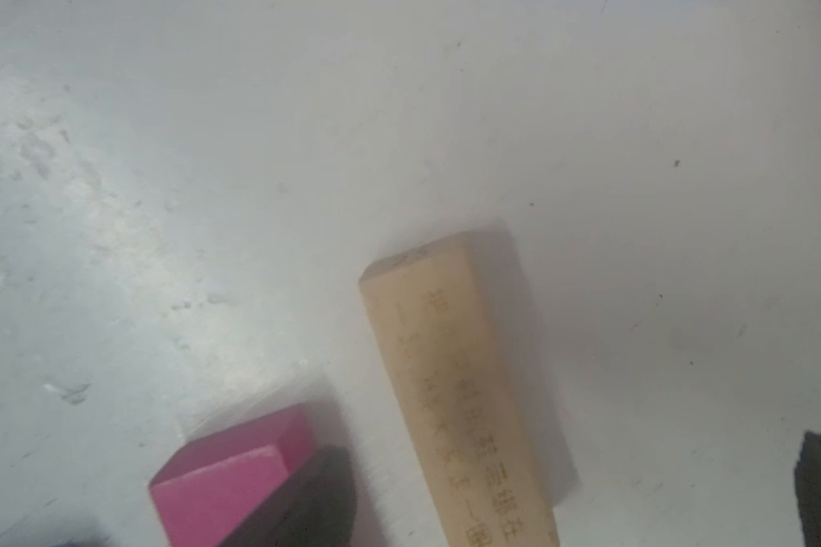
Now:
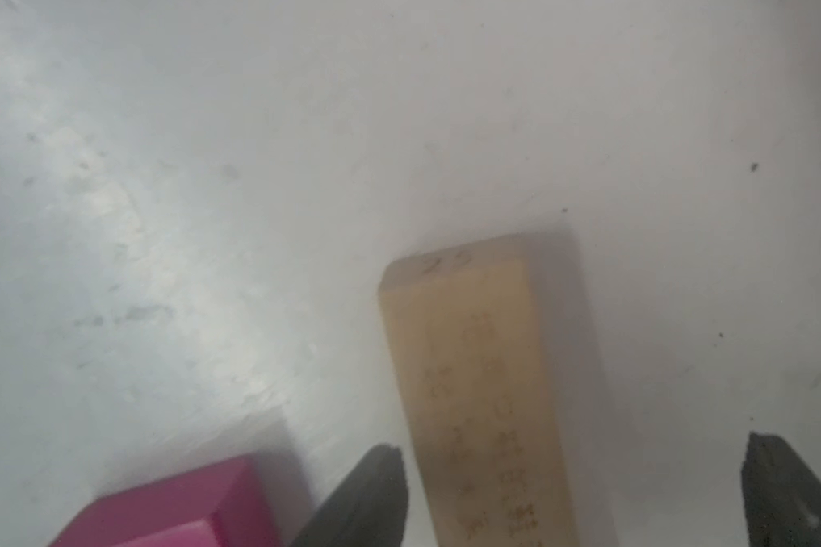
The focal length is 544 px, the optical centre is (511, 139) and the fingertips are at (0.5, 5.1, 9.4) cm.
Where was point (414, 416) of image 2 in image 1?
[394, 373]
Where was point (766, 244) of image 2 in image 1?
[689, 222]
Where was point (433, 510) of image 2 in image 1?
[416, 444]
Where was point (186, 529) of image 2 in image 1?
[261, 452]
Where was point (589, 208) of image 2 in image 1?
[544, 203]
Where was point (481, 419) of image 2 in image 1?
[445, 371]
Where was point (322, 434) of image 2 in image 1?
[355, 386]
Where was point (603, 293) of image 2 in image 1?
[534, 268]
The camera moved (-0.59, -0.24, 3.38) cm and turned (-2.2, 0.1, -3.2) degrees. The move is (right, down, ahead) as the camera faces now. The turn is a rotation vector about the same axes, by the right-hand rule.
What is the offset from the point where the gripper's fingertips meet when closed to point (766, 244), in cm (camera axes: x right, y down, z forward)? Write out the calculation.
Same point in image 1: (689, 222)
Lens distortion: small
Corrected for the turn = (689, 222) rotated by (2.2, -0.1, 3.2) degrees = (683, 210)
Shift in x = 683 - 766 = -83 px
Pixels from centre = 683 - 511 = 172 px
Depth = (focal length * move right - pixels from centre * move ahead) / shift = (544 * (-0.59) - 172 * 3.38) / (-83) = (-320.96 - 581.36) / (-83) = -902.32 / (-83) = 10.9 cm
Right of the camera = (x - centre x) * depth / focal length = (766 - 511) * 10.9 / 544 = 5.1 cm
Down from the camera = (y - centre y) * depth / focal length = (244 - 139) * 10.9 / 544 = 2.1 cm
From the fingertips = (right, down, depth) - fingertips = (5.1, 2.1, 10.9) - (0.5, 5.1, 9.4) = (4.6, -3.0, 1.5) cm
Between the fingers? no
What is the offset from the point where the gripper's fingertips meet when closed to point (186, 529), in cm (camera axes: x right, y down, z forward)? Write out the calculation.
Same point in image 1: (261, 452)
Lens distortion: small
Corrected for the turn = (261, 452) rotated by (2.2, -0.1, 3.2) degrees = (249, 411)
Shift in y = 411 - 529 = -118 px
Pixels from centre = 411 - 139 = 272 px
Depth = (focal length * move down - pixels from centre * move ahead) / shift = (544 * (-0.24) - 272 * 3.38) / (-118) = (-130.56 - 919.36) / (-118) = -1049.92 / (-118) = 8.9 cm
Right of the camera ≈ -5.3 cm
Down from the camera ≈ 6.0 cm
From the fingertips = (right, down, depth) - fingertips = (-5.3, 6.0, 8.9) - (0.5, 5.1, 9.4) = (-5.8, 0.9, -0.5) cm
Between the fingers? no
